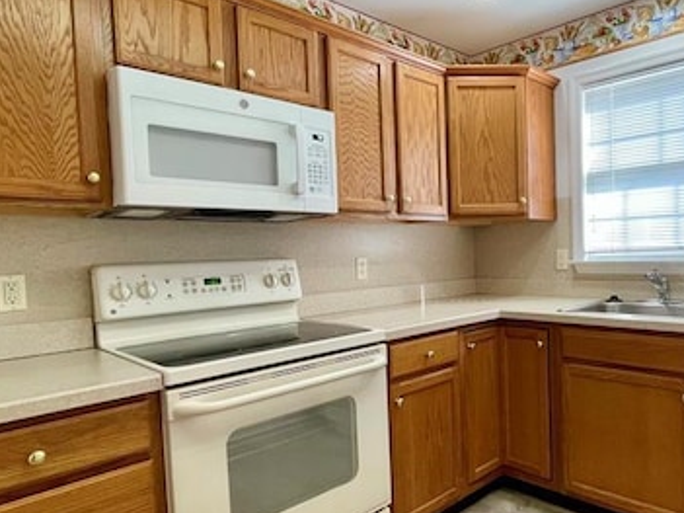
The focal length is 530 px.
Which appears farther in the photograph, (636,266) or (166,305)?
(636,266)

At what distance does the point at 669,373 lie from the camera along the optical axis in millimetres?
1812

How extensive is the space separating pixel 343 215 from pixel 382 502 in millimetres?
1152

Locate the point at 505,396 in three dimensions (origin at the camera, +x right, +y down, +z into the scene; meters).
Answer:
(0.80, 0.68, 2.42)

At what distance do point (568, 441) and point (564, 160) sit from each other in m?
1.53

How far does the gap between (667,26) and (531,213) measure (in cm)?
110

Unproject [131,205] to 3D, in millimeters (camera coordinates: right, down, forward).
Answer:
(-602, -147, 1751)

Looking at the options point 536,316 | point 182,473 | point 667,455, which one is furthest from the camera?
point 536,316

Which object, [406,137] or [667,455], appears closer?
[667,455]

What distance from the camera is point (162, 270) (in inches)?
81.9

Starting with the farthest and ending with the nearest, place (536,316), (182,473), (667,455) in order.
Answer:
(536,316), (667,455), (182,473)

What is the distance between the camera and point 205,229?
226 centimetres

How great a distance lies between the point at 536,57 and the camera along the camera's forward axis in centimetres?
293

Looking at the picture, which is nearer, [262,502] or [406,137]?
[262,502]

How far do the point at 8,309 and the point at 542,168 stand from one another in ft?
7.86

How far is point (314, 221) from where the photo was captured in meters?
2.48

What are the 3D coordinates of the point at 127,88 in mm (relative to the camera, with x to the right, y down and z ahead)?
(-601, -489, 1732)

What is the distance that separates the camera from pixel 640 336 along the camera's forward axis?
189cm

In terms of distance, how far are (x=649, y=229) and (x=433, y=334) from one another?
130 centimetres

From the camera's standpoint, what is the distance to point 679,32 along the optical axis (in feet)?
7.46

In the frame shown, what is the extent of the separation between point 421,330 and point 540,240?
123 centimetres

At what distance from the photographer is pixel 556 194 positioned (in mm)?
2865

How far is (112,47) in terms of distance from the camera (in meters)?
1.80
